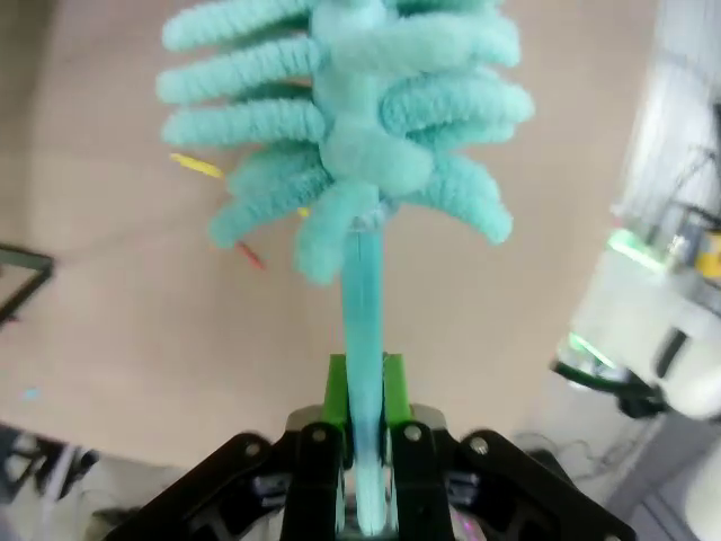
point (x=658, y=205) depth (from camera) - 475 millimetres.
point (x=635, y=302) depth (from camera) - 401 millimetres.
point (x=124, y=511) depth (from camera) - 1450 millimetres.
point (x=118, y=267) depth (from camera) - 238 millimetres.
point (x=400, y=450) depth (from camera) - 97 millimetres.
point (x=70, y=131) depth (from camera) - 196 millimetres.
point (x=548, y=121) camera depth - 261 millimetres.
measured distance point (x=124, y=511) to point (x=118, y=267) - 1887 millimetres.
